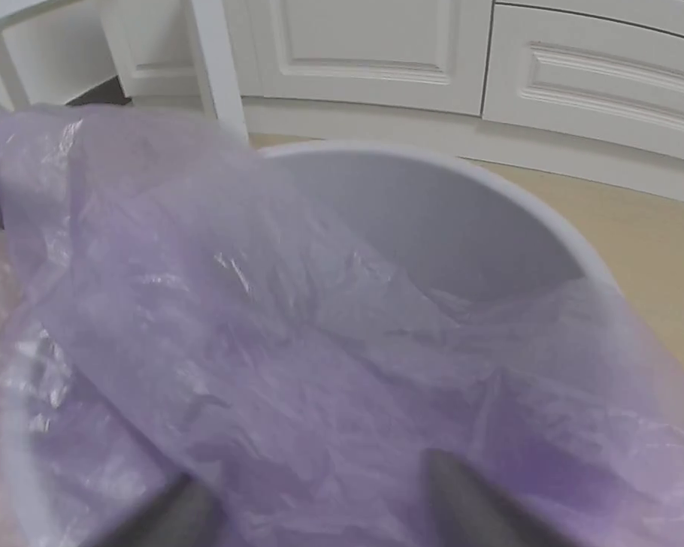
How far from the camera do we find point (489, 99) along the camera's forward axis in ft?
1.833

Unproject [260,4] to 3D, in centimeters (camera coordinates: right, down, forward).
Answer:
(-13.3, -45.1, 56.4)

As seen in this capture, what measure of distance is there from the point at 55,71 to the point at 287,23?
2.290ft

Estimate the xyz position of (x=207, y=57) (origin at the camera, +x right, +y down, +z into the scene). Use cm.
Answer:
(-11.8, -19.1, 30.4)

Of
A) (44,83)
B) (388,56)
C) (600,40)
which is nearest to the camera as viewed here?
(600,40)

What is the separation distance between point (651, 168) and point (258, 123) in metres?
0.726

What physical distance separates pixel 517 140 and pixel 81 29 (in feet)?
3.643

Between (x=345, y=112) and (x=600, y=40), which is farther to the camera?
(x=345, y=112)

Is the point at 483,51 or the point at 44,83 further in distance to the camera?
the point at 44,83

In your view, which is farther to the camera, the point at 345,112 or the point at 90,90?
the point at 90,90

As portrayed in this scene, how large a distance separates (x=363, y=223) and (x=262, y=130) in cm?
61.9

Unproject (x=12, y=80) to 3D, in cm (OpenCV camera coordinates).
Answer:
(-55.3, -32.3, 48.0)

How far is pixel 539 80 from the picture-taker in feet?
1.662

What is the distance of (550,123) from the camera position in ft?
1.790

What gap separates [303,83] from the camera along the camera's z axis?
650 mm

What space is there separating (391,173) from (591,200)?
51.2 cm

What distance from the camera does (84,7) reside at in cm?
79.1

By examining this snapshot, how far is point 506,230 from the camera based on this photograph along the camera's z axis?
0.166m

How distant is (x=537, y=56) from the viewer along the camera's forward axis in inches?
19.09

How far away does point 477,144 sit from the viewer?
2.078ft

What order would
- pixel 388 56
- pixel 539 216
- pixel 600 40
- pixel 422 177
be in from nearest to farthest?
pixel 539 216 → pixel 422 177 → pixel 600 40 → pixel 388 56

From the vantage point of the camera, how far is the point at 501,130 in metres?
0.597

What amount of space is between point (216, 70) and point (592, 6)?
490 millimetres
